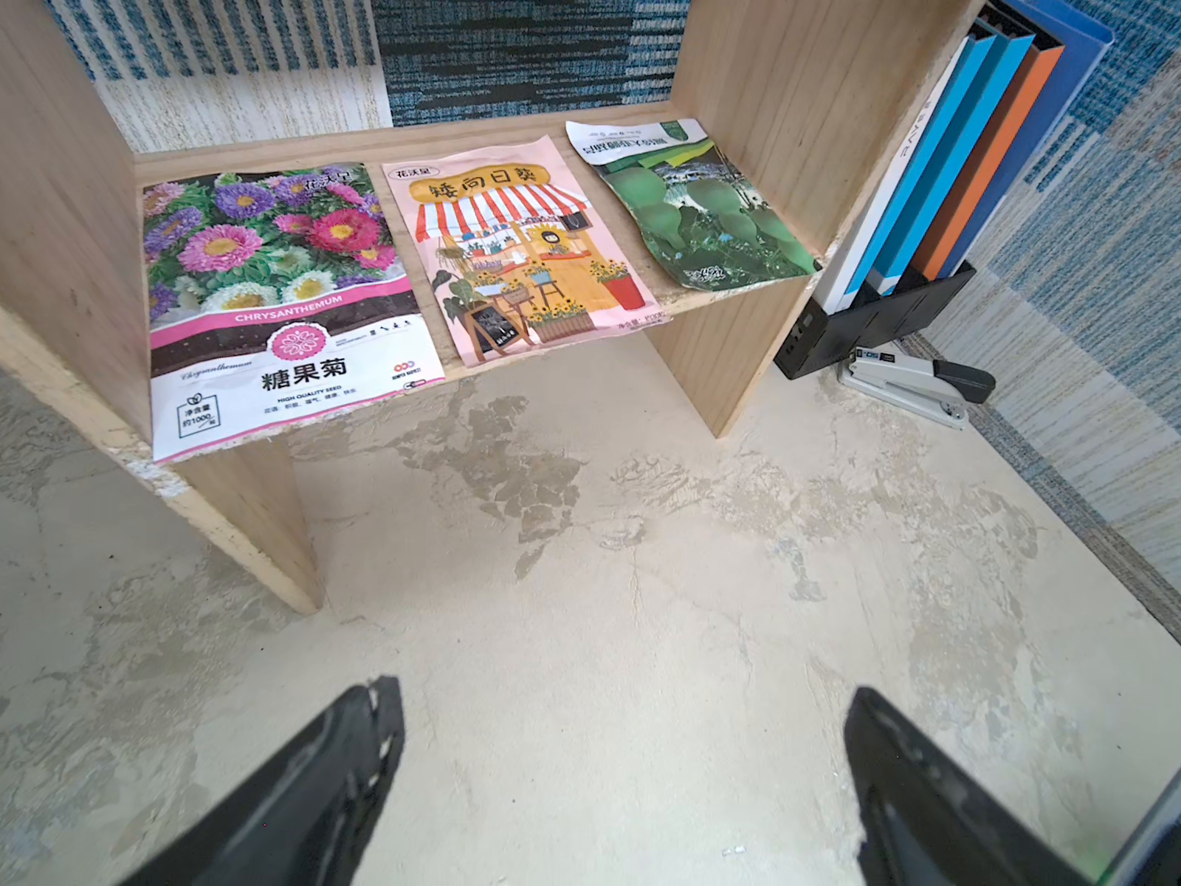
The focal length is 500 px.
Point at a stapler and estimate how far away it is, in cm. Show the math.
Position in the image: (926, 385)
Edges: (850, 356), (980, 403)
Size in pixels = sqrt((980 - 850)^2 + (403 - 356)^2) = 138 px
Physical size: about 14.5 cm
Distance from the camera = focal length * physical size / size in pixels = 500 * 14.5 / 138 = 52.5 cm
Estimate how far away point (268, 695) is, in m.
0.333
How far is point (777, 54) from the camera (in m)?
0.320
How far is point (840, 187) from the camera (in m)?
0.309
